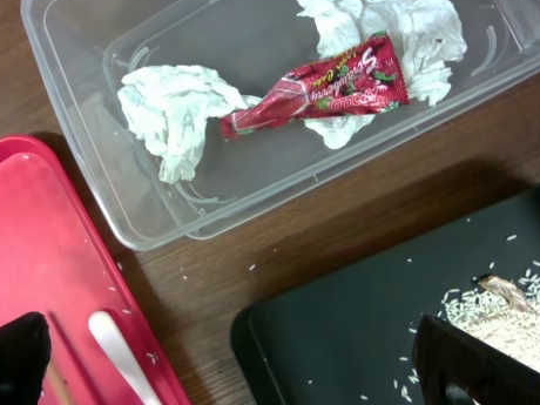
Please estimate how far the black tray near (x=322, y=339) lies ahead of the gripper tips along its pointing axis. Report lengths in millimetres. Roughly 152 mm.
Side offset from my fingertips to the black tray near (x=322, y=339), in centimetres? 7.0 cm right.
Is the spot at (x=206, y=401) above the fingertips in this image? No.
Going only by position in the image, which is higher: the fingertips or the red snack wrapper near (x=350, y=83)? The red snack wrapper near (x=350, y=83).
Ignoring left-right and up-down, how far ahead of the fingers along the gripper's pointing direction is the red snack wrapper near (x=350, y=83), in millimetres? Roughly 207 mm.
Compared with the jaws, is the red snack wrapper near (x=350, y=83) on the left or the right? Right.
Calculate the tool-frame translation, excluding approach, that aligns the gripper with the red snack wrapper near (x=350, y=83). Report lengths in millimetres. 83 mm right, 29 mm up.
